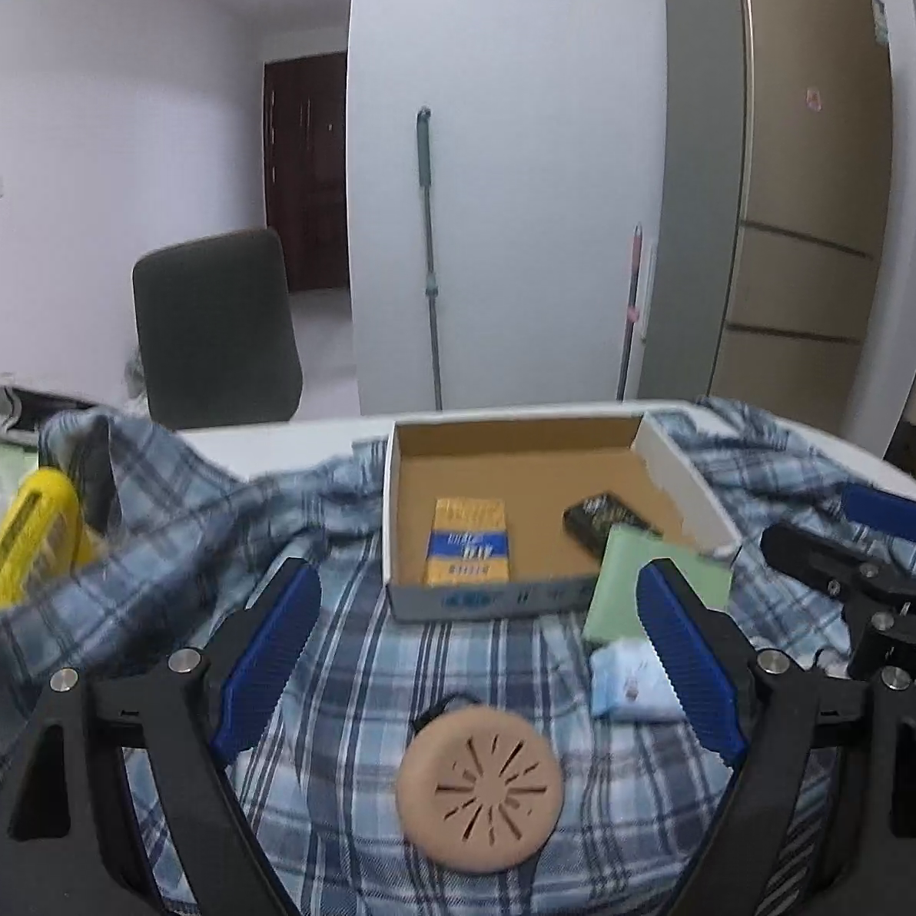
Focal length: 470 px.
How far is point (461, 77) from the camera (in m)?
1.06
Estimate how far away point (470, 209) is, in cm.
126.6
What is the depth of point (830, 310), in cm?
94.7
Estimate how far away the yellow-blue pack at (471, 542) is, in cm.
31.9
